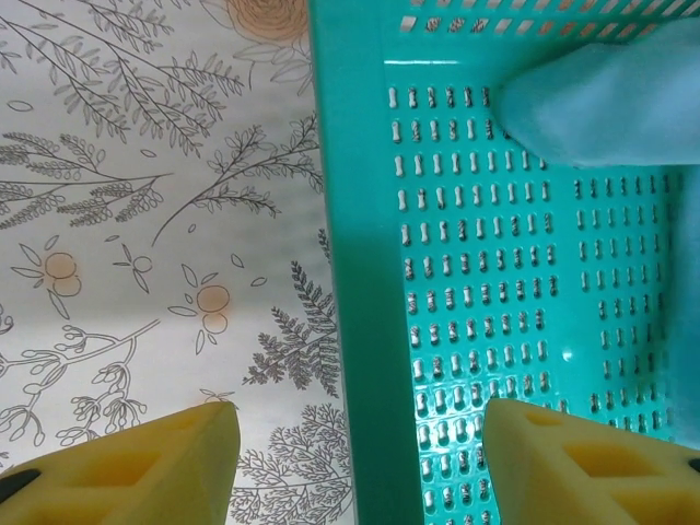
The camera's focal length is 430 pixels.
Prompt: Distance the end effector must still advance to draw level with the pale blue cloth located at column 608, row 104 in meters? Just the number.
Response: 0.101

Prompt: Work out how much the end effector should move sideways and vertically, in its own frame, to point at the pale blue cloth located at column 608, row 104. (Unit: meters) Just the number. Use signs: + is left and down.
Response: -0.094, -0.056

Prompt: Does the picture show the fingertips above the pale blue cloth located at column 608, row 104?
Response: no

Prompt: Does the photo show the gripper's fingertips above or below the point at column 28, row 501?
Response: above

